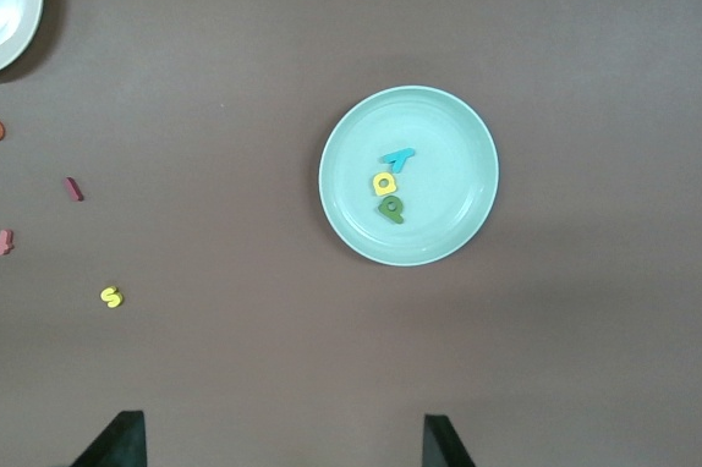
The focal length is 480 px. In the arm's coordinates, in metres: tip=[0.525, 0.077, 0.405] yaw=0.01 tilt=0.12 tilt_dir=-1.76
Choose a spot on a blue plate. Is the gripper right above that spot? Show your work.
Blue plate: pixel (443, 198)
Where the gripper would land: (314, 223)
Gap right in the picture ~ 0.149 m
Gap up in the picture ~ 0.030 m
Picture right, in the arm's axes = (cos(yaw), sin(yaw)) = (cos(0.01), sin(0.01)) = (1.000, 0.010)
Picture up, in the arm's axes = (-sin(yaw), cos(yaw)) = (-0.010, 1.000)
Move = gap right * picture right + gap up * picture up = 0.149 * (1.000, 0.010) + 0.030 * (-0.010, 1.000) = (0.149, 0.031) m
Target = tip + move = (0.525, 0.077) + (0.149, 0.031) = (0.674, 0.108) m
Length of the move = sqrt(0.149**2 + 0.031**2) = 0.152 m
Lined up (within 0.02 m)? 0.152 >= 0.02, so no
